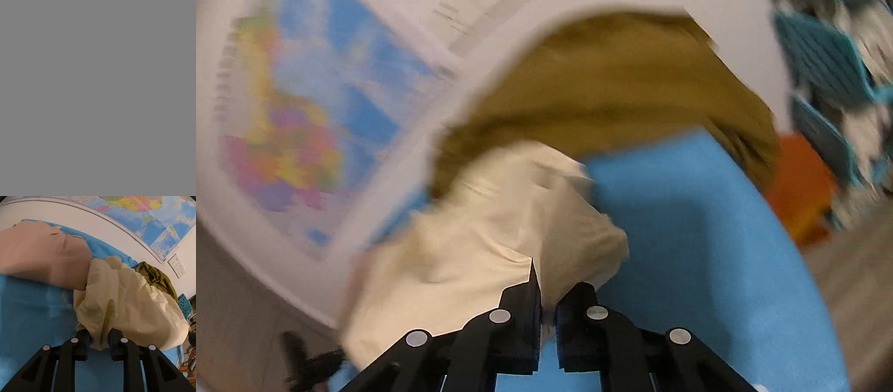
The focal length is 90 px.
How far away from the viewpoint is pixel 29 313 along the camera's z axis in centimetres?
10.1

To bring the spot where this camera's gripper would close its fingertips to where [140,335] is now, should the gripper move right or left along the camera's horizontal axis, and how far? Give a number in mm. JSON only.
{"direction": "right", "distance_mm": 65}

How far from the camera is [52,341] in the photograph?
100 millimetres

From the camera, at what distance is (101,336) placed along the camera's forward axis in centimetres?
9.3

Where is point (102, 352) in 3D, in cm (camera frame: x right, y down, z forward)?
(0.7, 9.4, 12.6)

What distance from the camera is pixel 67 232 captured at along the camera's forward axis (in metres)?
0.27

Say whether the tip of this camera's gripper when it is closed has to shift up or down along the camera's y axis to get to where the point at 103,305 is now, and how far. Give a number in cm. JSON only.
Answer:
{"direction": "up", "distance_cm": 3.1}

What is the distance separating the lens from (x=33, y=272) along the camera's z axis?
0.12 meters

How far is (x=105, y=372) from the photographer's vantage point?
105 millimetres

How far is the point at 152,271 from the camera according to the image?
1.202 feet

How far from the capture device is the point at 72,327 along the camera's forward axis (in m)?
0.13

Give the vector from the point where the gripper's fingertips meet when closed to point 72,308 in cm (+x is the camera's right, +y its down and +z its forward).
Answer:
(-4.2, -2.0, 1.6)

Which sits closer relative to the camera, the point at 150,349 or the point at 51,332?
the point at 150,349

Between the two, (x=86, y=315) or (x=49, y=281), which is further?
(x=49, y=281)

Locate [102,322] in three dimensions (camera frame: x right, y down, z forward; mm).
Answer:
(5, 30, 91)

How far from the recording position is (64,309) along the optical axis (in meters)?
0.14

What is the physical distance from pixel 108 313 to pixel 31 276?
5.31 inches

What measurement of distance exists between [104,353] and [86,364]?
0.04 metres

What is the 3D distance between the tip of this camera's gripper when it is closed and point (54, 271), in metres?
0.11

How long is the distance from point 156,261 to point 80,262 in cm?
44.7

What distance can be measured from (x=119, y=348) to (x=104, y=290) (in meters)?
0.07

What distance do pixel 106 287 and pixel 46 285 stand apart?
0.10m

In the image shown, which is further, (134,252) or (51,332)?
(134,252)

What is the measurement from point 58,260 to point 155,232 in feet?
1.39

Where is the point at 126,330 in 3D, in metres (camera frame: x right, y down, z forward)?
(0.041, 0.051, 0.117)

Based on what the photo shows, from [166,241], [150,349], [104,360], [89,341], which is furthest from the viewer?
[166,241]

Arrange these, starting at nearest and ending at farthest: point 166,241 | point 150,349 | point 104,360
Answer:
1. point 150,349
2. point 104,360
3. point 166,241
